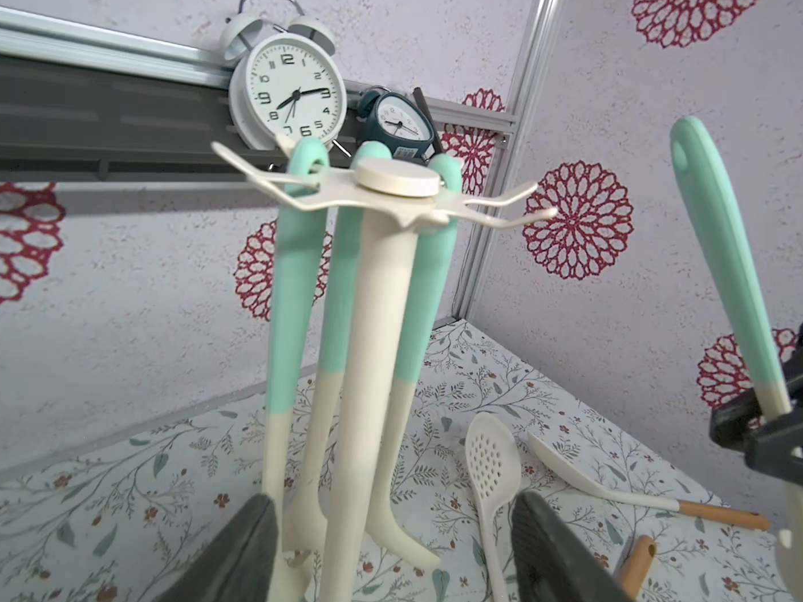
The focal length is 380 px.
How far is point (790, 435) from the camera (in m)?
0.146
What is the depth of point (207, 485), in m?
0.450
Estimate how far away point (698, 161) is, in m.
0.135
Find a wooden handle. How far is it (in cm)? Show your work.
Location: (721, 515)
Opposite edges: (680, 506), (769, 524)
Size in the image = sqrt((769 - 680)^2 + (524 - 506)^2) = 91 px
Physical size ≈ 13.0 cm
Depth = focal length * physical size / size in the image = 380 * 13.0 / 91 = 54.3 cm
